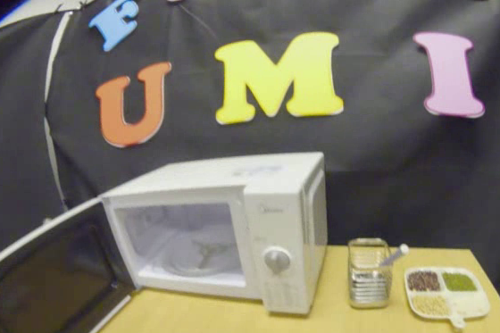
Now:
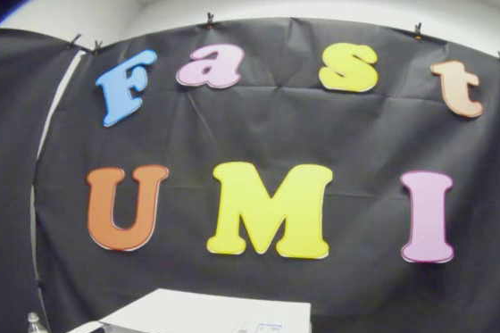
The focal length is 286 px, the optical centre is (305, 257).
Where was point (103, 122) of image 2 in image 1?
[102, 49]
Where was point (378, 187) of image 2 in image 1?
[389, 46]
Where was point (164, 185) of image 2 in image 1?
[169, 76]
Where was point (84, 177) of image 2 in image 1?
[92, 94]
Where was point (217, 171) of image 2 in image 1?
[219, 54]
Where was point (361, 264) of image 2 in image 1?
[380, 116]
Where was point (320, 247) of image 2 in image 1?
[333, 102]
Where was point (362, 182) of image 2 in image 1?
[371, 43]
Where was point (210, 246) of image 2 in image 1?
[219, 118]
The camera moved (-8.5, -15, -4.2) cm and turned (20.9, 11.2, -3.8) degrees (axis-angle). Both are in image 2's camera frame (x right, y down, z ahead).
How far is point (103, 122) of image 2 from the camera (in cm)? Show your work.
Same point in image 1: (102, 49)
Lens distortion: too large to triangulate
Depth: about 63.5 cm
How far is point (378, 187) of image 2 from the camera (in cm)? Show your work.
Same point in image 1: (389, 46)
Lens distortion: too large to triangulate
Depth: about 80.5 cm
